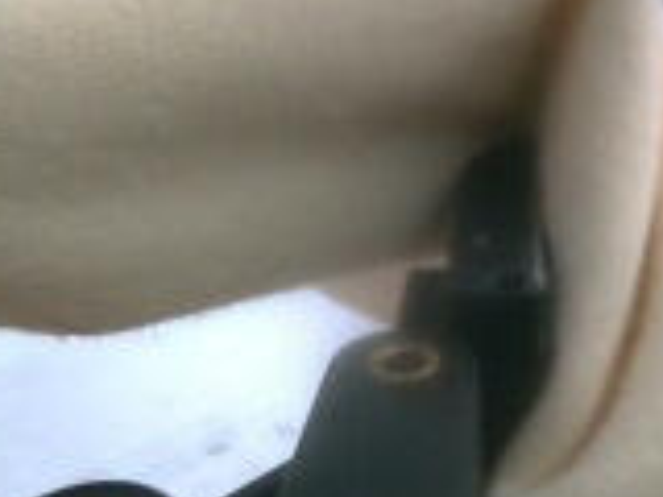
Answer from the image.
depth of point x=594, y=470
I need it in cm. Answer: 6.8 cm
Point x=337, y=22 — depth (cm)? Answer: 8.8 cm
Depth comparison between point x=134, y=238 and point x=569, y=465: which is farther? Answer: Point x=134, y=238
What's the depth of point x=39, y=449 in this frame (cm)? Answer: 34.9 cm
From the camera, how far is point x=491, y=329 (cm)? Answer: 7.5 cm
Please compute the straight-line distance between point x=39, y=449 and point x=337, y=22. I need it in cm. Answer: 29.4 cm
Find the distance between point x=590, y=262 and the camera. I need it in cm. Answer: 7.9 cm
